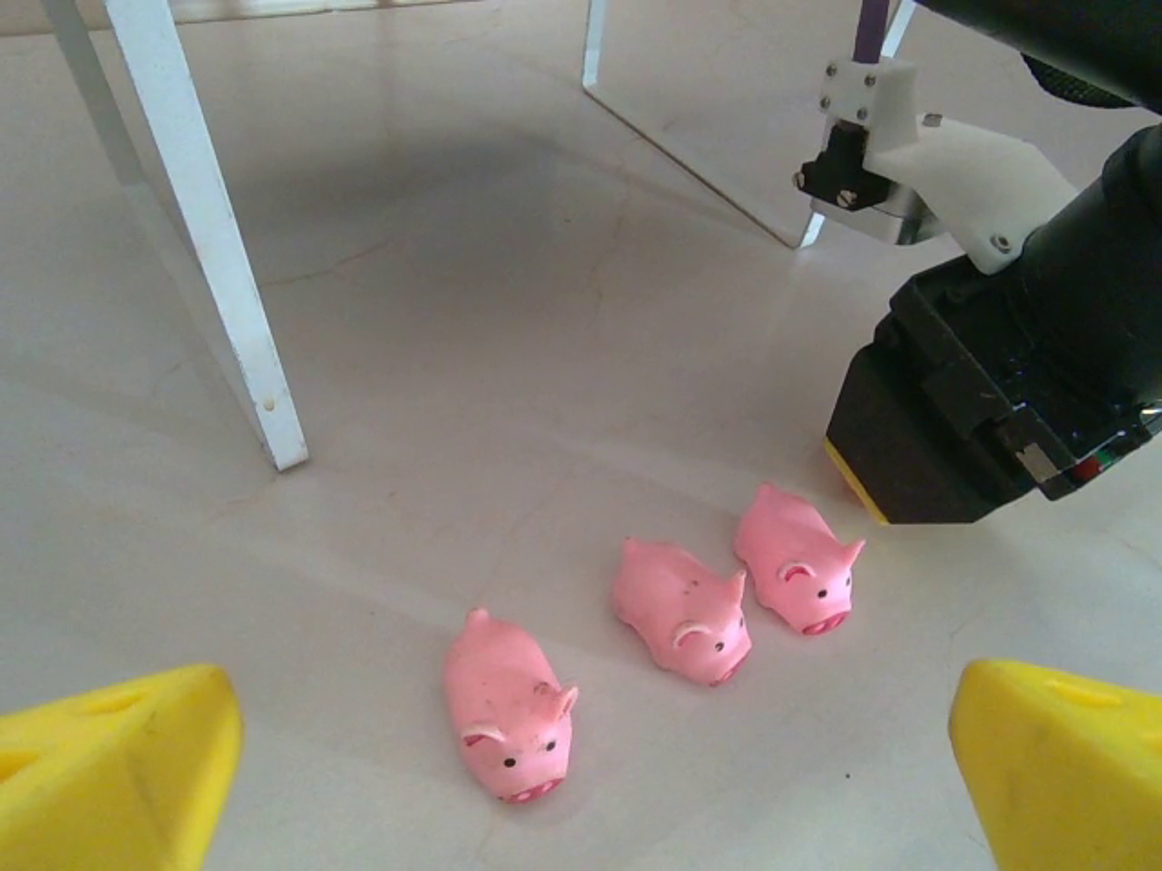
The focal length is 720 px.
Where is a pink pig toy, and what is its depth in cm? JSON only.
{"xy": [679, 606], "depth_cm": 21.1}
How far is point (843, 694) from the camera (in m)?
0.225
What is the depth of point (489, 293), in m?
0.331
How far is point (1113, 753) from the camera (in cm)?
6.6
